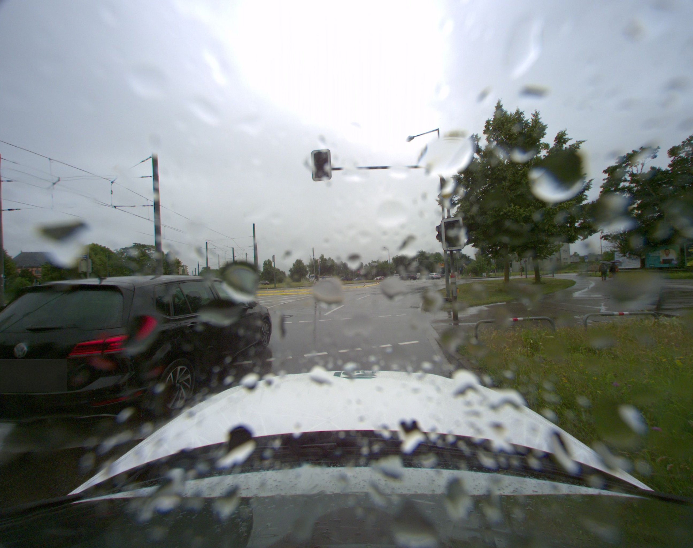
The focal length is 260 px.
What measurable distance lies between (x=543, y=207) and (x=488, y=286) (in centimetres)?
863

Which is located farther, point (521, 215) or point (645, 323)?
point (521, 215)

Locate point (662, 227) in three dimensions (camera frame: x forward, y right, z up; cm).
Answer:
(3172, 3809, 547)

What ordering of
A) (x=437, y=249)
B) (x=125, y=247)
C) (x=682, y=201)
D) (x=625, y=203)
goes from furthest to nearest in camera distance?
(x=125, y=247) > (x=625, y=203) > (x=682, y=201) > (x=437, y=249)

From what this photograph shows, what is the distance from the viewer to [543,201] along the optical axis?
14642mm

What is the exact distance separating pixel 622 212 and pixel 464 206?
42962 mm

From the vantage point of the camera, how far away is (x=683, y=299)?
9.27 metres

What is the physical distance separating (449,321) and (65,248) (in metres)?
76.0

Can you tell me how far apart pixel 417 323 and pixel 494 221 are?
9.62 metres

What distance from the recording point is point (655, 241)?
103 feet

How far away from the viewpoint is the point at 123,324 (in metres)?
2.42

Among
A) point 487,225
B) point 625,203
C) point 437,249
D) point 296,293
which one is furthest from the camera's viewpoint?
point 625,203

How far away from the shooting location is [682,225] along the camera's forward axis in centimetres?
3292

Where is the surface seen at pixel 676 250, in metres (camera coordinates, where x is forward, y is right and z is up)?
(30.78, 38.53, 2.58)

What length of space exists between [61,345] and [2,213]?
2099 centimetres

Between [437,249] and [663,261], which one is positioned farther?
[663,261]

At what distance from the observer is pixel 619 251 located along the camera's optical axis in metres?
37.9

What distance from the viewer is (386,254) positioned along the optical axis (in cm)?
4554

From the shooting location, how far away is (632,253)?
35878 mm

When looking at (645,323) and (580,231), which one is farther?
(580,231)

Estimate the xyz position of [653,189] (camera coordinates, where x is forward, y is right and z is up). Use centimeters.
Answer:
(3255, 3798, 1030)

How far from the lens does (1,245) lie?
45.9 feet

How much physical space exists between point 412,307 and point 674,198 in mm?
41194
